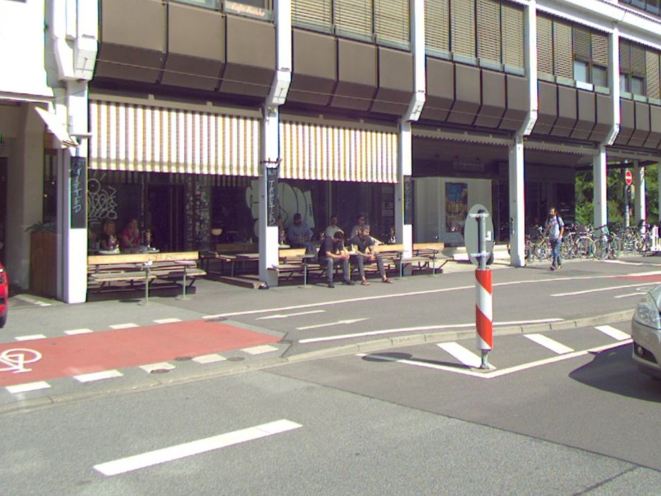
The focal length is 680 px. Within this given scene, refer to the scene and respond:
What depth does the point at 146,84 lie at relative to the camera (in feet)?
41.2

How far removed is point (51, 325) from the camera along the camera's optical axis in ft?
32.4

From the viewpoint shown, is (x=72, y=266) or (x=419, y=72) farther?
(x=419, y=72)

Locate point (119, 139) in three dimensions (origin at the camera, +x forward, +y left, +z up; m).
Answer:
(12.35, 3.81, 1.89)

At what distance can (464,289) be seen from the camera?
44.7 ft

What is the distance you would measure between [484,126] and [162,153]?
957 centimetres

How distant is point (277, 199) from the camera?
57.6 ft

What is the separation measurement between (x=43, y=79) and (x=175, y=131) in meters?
2.44

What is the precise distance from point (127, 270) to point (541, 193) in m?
24.5

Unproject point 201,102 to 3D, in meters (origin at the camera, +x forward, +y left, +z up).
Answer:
(13.25, 2.52, 2.75)

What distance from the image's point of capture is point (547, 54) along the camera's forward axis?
19684 mm

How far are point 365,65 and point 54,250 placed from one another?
7.48m

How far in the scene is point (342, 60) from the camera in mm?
14763

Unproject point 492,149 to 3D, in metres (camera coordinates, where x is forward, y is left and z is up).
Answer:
(22.77, -5.49, 3.21)

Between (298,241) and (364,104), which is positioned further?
(298,241)

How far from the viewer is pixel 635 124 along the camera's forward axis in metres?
22.8

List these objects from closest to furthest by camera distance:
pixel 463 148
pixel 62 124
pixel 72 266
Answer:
1. pixel 62 124
2. pixel 72 266
3. pixel 463 148

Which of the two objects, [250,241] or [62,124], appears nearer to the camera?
[62,124]

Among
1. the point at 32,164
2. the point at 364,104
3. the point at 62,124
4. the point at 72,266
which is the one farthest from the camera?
the point at 364,104

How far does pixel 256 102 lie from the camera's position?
14.3 metres

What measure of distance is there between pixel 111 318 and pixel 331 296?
4.01m

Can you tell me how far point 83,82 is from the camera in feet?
38.7

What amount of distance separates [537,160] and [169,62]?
636 inches
